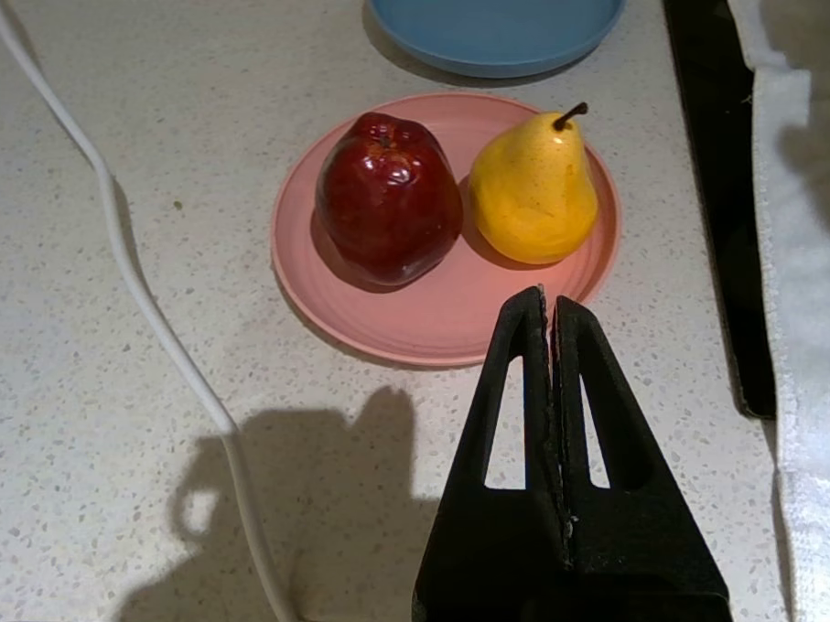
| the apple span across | 2.6 in |
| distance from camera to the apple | 10.5 in |
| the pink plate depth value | 12.4 in |
